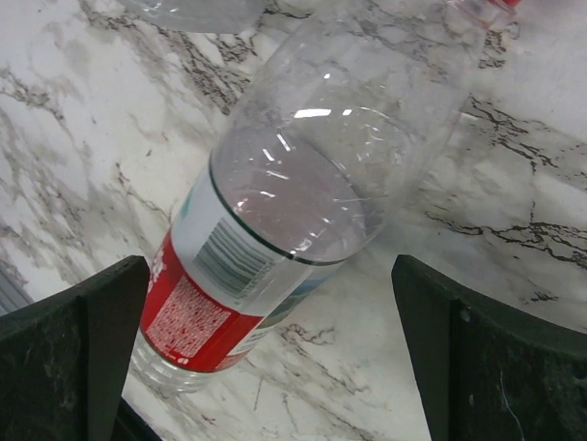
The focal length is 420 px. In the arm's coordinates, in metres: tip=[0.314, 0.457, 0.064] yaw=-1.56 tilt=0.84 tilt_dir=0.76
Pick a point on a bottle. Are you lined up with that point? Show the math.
Bottle: pixel (262, 191)
Going straight down, the gripper lands at: (267, 263)
Offset right in the image ≈ 0.007 m
Offset up in the image ≈ 0.030 m
Image right, in the arm's axes = (cos(yaw), sin(yaw)) = (cos(-1.56), sin(-1.56)) = (0.011, -1.000)
Image up, in the arm's axes = (-sin(yaw), cos(yaw)) = (1.000, 0.011)
Move = offset right * image right + offset up * image up = 0.007 * (0.011, -1.000) + 0.030 * (1.000, 0.011) = (0.030, -0.007) m
Goal = tip + move = (0.314, 0.457) + (0.030, -0.007) = (0.344, 0.450) m
Distance to move = sqrt(0.030^2 + (-0.007)^2) = 0.031 m
Lined up (within 0.02 m)? 0.031 >= 0.02, so no
